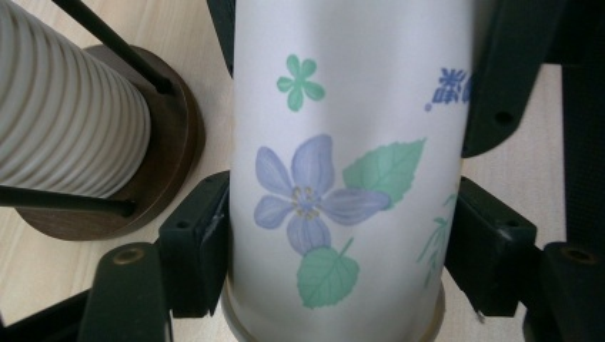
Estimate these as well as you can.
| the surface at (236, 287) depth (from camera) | 3 in |
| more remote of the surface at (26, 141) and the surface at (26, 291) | the surface at (26, 291) |
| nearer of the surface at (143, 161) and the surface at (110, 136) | the surface at (110, 136) |
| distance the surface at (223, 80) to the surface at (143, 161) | 2 in |
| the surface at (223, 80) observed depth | 7 in |
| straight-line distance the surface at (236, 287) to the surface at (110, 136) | 4 in |
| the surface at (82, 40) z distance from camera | 7 in |
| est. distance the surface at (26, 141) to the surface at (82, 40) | 5 in |
